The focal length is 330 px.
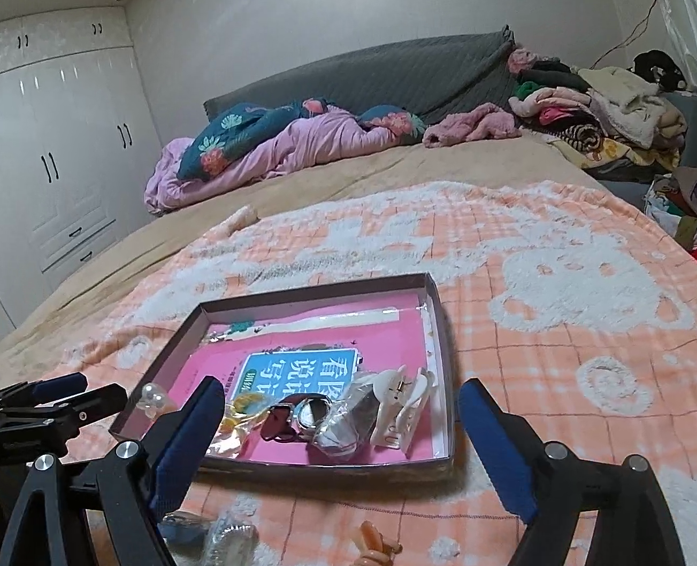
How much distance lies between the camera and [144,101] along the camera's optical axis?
7.315 feet

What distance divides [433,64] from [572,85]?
83.1cm

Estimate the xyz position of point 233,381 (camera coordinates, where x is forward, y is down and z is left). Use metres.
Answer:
(0.318, 0.102, 0.120)

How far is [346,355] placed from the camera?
1.044 feet

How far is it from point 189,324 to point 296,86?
201.5cm

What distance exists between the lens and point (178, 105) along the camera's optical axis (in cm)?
224.8

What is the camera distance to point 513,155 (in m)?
0.912

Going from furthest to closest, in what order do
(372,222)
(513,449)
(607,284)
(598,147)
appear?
(598,147) > (372,222) > (607,284) > (513,449)

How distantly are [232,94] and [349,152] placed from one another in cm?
133.7

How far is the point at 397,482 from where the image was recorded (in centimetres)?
19.4

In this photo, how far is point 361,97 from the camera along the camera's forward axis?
178.7cm

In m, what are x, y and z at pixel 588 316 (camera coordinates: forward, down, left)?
(0.273, 0.032, -0.249)

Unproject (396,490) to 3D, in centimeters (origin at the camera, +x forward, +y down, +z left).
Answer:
(18.9, 14.1, -3.4)

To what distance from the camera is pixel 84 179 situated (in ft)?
5.771

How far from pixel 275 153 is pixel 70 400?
4.893ft

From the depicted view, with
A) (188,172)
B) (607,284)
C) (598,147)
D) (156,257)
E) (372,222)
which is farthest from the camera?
(188,172)

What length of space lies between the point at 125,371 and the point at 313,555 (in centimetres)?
37.6

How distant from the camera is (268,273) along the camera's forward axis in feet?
1.705

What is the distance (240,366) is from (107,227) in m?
2.452

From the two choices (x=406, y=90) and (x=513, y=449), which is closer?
(x=513, y=449)

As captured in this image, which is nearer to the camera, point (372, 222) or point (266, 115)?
point (372, 222)

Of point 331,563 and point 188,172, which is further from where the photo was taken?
point 188,172

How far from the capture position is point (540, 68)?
1.275m
